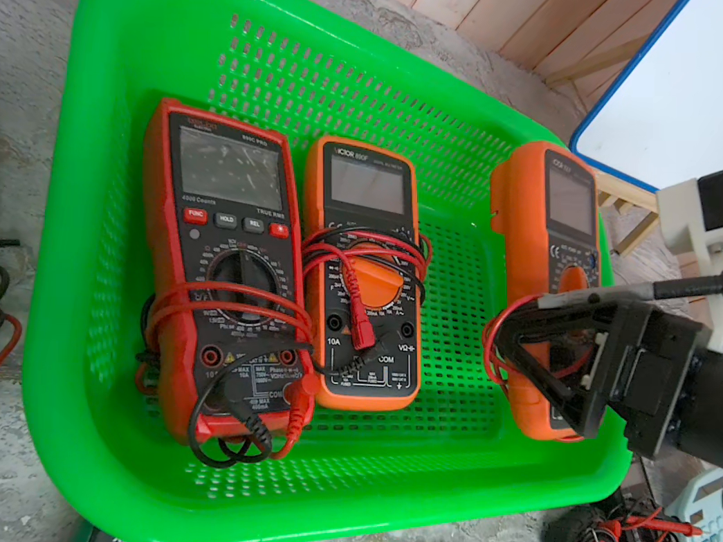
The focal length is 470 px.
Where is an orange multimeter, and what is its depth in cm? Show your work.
Pixel: (358, 207)
Edges: (358, 142), (370, 411)
Span in the image = sqrt((370 - 358)**2 + (411 - 142)**2) = 269 px
Real span ~ 17.1 cm
Distance from the camera = focal length * real span / span in the image = 470 * 17.1 / 269 = 29.9 cm
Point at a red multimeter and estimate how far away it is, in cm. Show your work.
Pixel: (219, 181)
Edges: (219, 116), (230, 437)
Span in the image = sqrt((230 - 219)**2 + (437 - 116)**2) = 321 px
Real span ~ 16.4 cm
Distance from the camera = focal length * real span / span in the image = 470 * 16.4 / 321 = 24.0 cm
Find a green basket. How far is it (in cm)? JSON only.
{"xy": [187, 28], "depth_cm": 23.7}
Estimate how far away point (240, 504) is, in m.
0.186
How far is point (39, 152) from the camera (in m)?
0.260
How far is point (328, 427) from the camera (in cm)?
30.9
